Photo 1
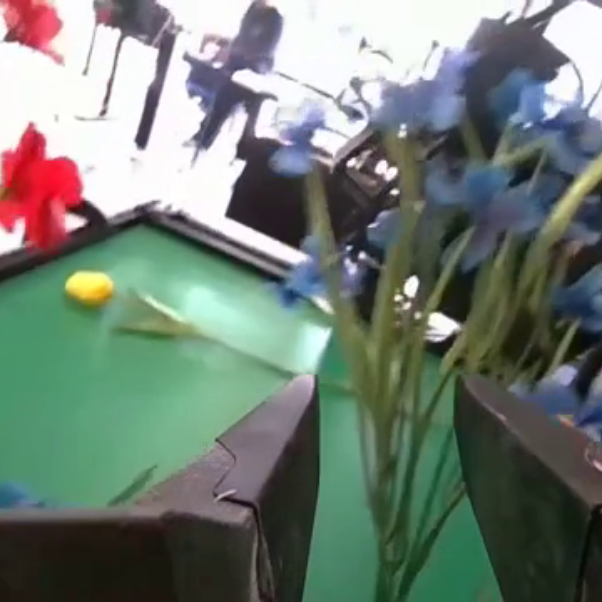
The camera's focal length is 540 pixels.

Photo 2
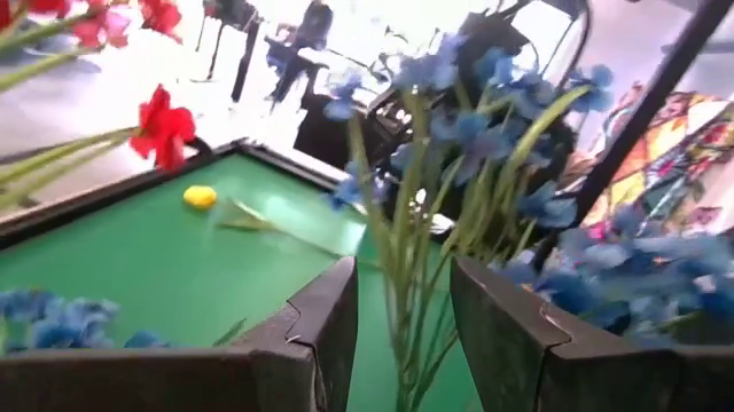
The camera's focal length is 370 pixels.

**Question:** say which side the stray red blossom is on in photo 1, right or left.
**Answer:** left

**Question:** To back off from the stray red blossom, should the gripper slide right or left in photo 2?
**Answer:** right

